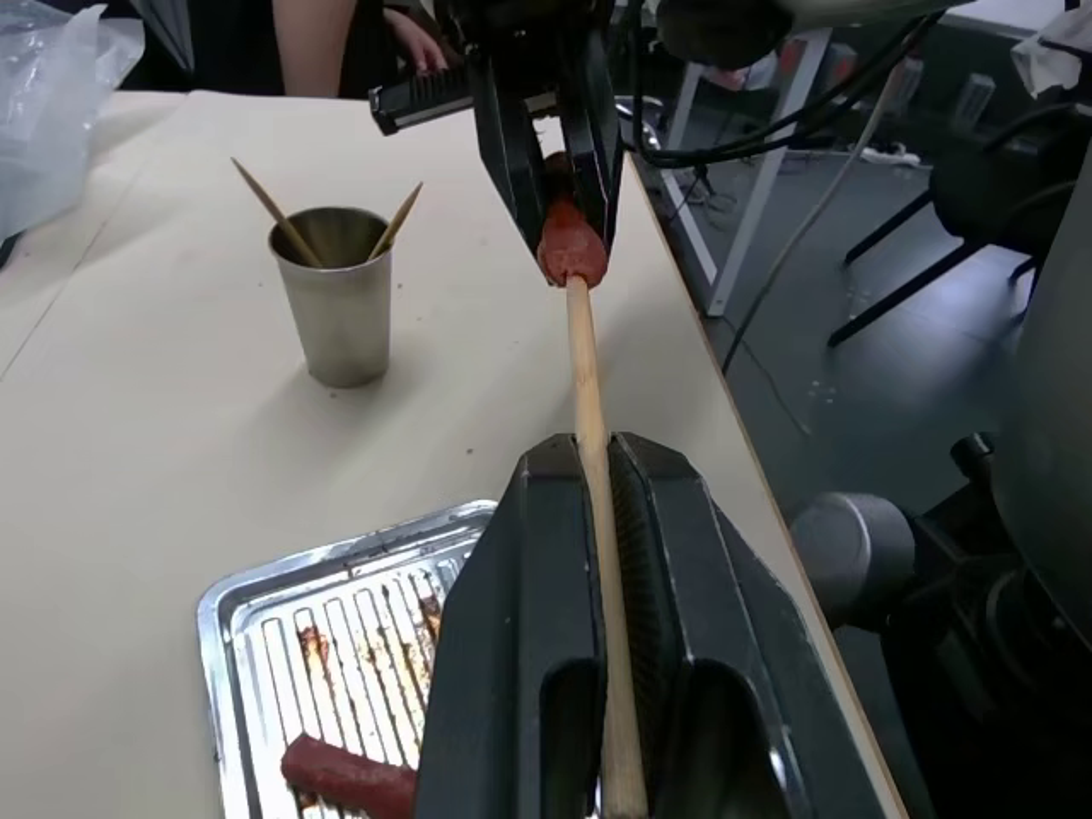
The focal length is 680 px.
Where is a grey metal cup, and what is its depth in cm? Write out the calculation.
Position in the image: (338, 299)
Endpoints: (323, 208), (355, 386)
Span in pixels = √((355 - 323)² + (386 - 208)²) = 181 px
Actual span ≈ 9.7 cm
Depth = focal length · actual span / span in pixels = 680 · 9.7 / 181 = 36.4 cm
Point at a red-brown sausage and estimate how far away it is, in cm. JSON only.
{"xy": [319, 768], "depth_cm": 22.5}
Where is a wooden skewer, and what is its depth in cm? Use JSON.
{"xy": [623, 777], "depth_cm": 6.6}
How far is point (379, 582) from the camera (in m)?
0.281
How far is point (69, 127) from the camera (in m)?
0.447
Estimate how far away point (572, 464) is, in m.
0.081
